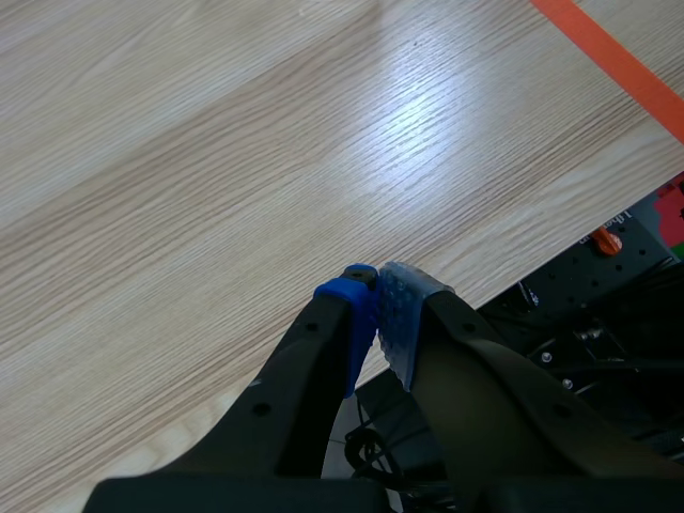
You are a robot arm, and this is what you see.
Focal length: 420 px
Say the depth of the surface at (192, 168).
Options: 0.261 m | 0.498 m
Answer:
0.261 m
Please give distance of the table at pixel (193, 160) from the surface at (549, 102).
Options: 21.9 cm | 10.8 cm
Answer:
21.9 cm
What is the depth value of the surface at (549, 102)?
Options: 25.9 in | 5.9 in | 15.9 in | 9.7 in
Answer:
9.7 in
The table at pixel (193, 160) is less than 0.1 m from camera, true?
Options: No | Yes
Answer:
No
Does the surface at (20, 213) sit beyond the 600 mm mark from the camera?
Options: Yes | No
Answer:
No
